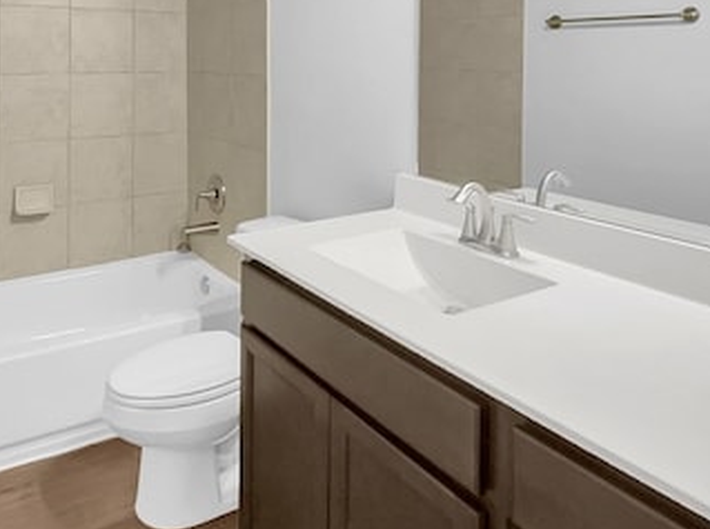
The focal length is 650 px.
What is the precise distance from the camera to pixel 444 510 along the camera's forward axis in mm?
1030

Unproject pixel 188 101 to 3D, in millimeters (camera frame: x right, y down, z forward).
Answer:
(-790, -771, 2896)

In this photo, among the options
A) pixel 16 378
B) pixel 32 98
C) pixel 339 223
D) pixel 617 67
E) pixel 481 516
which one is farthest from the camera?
pixel 32 98

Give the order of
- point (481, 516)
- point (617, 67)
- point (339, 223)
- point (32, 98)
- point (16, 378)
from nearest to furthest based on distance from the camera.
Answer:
point (481, 516) → point (617, 67) → point (339, 223) → point (16, 378) → point (32, 98)

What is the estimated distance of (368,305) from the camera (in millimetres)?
1126

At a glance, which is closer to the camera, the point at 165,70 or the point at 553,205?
the point at 553,205

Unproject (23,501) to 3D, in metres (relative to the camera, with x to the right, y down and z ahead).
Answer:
(-1.01, 0.70, 1.97)

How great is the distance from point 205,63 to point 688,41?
200 cm

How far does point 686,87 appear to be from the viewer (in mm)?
1221

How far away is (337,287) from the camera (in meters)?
1.20

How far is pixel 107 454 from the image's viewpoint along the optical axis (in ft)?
7.28

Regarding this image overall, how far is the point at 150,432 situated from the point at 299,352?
2.23ft

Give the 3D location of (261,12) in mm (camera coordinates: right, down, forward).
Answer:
(-348, -938, 2266)

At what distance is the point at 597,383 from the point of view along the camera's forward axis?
92cm

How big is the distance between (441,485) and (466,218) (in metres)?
0.68

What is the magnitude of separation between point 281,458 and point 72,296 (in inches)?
66.1

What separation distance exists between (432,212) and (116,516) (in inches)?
49.3

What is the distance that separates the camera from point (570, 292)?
127cm

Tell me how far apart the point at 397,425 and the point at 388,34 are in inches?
45.0

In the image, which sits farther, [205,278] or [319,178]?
[205,278]

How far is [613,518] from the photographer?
0.82m

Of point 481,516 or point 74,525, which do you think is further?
point 74,525

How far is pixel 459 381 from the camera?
3.25 ft
